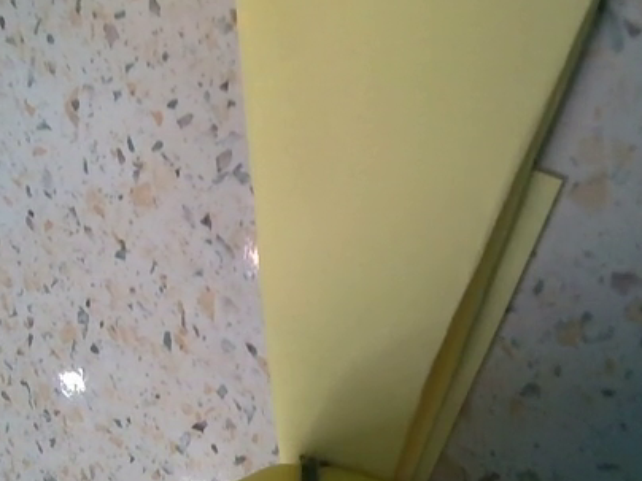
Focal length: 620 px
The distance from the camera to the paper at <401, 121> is 74 millimetres.
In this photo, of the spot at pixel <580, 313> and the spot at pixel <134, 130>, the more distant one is the spot at pixel <134, 130>.
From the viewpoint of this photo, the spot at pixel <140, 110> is 97 millimetres away.
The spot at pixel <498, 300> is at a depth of 74 millimetres.
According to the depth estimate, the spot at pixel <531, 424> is 74 millimetres from the camera.
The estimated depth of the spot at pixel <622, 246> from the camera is 67 millimetres.
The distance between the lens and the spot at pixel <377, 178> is 77 millimetres.
